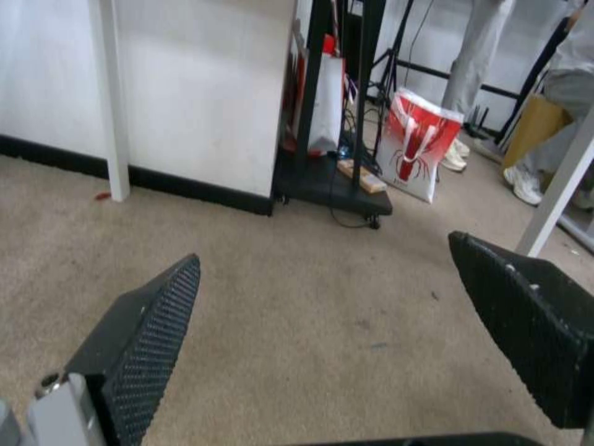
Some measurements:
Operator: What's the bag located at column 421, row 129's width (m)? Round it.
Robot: 0.26 meters
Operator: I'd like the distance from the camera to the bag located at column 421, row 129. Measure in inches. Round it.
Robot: 49 inches
